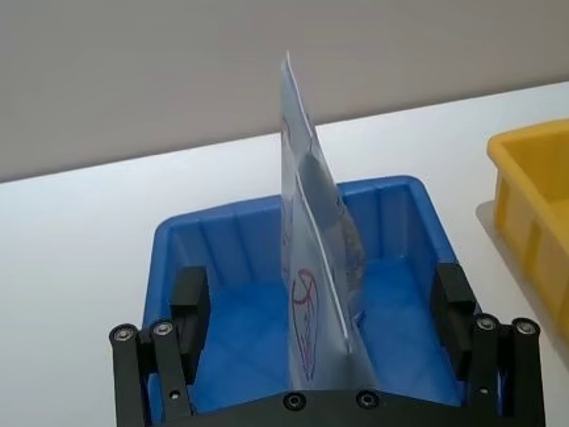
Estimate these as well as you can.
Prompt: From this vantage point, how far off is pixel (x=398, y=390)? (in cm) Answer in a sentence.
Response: Measured from the camera, pixel (x=398, y=390) is 32.4 centimeters away.

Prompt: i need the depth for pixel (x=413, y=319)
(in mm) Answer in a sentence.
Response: Relative to the camera, pixel (x=413, y=319) sits at a depth of 363 millimeters.

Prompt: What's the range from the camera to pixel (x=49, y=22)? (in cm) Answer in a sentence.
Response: Pixel (x=49, y=22) lies at roughly 43.0 centimeters from the camera.

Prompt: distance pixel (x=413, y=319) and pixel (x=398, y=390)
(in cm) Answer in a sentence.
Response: The distance of pixel (x=413, y=319) from pixel (x=398, y=390) is about 5.7 centimeters.

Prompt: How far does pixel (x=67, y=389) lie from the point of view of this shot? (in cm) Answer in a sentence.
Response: In camera coordinates, pixel (x=67, y=389) has a depth of 36.8 centimeters.

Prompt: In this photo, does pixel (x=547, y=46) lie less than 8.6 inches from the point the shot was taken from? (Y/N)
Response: N

